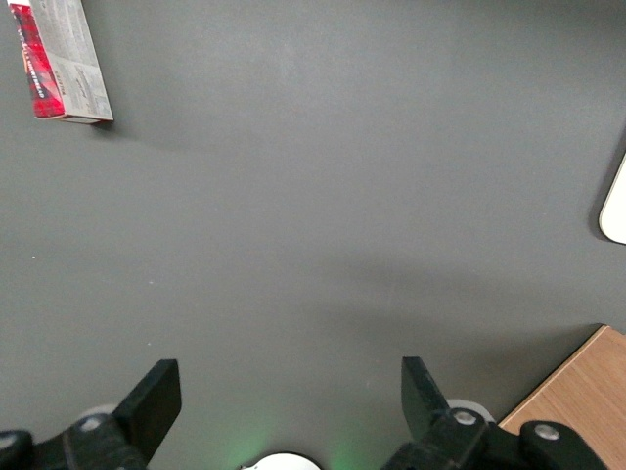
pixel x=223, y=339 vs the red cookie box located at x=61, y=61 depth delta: 15.4 cm
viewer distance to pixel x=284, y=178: 55.4 cm
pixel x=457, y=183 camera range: 53.3 cm
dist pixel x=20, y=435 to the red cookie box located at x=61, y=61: 52.0 cm
